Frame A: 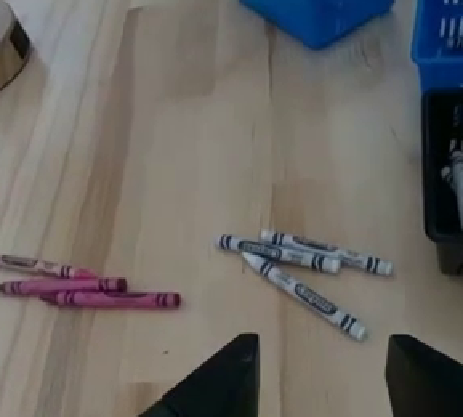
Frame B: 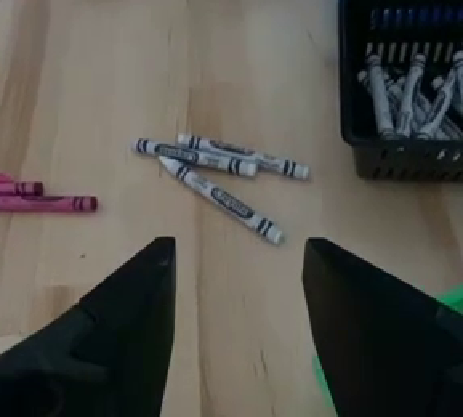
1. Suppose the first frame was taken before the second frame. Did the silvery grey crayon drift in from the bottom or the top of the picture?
The bottom
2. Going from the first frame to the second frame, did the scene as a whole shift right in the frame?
No
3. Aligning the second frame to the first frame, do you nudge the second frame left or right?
Right
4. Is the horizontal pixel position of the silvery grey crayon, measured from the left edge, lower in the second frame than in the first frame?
Yes
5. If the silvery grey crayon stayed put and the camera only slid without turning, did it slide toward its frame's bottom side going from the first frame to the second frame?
Yes
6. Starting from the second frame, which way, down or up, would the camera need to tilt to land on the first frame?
Up
